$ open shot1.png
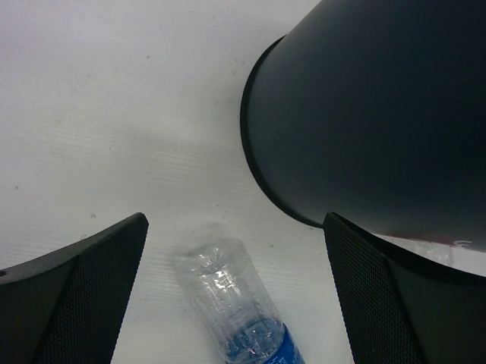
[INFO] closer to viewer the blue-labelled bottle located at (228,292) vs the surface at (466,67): The surface at (466,67)
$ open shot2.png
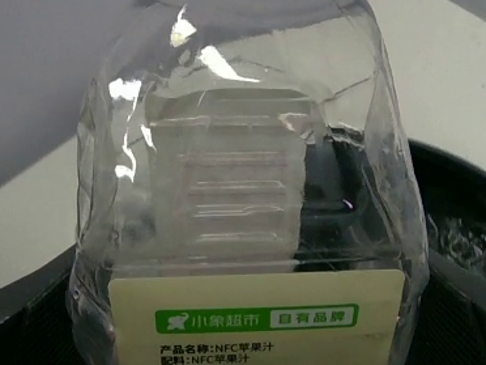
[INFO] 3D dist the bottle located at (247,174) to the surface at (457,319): 0.046 metres
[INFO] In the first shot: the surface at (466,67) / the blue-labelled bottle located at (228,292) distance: 0.263 metres
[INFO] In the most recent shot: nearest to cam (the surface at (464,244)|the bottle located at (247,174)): The bottle located at (247,174)
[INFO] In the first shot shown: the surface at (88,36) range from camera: 0.258 metres
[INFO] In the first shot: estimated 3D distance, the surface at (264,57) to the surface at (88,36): 0.166 metres
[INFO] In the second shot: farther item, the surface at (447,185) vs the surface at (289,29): The surface at (447,185)
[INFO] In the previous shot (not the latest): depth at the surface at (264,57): 0.309 metres
